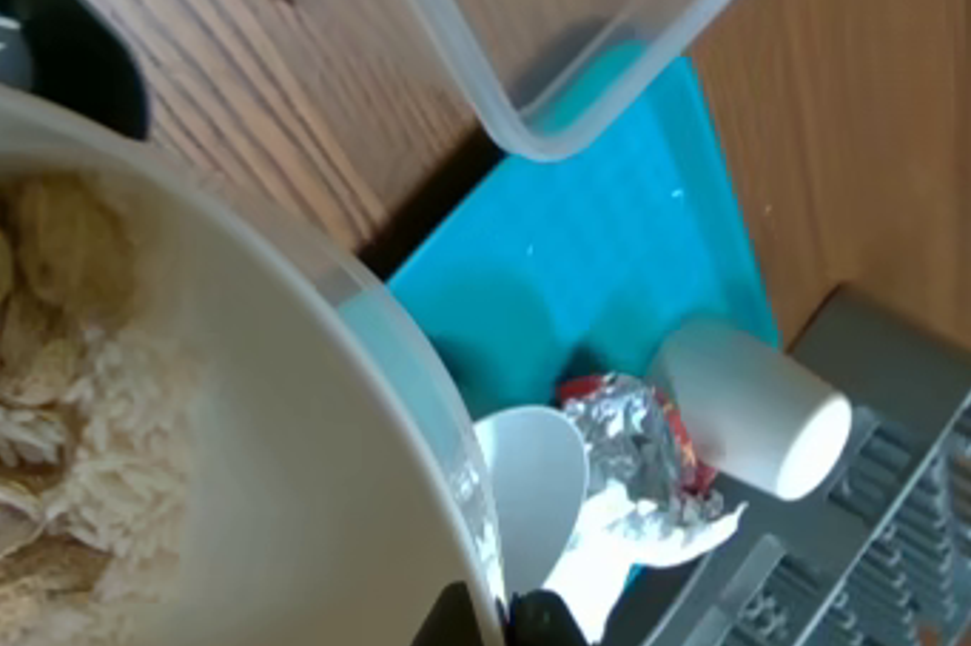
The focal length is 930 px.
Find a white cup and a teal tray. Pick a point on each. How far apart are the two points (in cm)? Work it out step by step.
White cup: pixel (767, 419), depth: about 42.7 cm
Teal tray: pixel (590, 251), depth: about 39.2 cm
Offset in the image plane: about 11.4 cm
Depth offset = 42.7 - 39.2 = 3.5 cm
Total distance = sqrt(offset in the image plane^2 + depth offset^2) = sqrt(11.4^2 + 3.5^2) = 11.9 cm
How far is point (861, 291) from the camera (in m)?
0.600
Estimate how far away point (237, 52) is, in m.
0.250
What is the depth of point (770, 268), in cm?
52.2
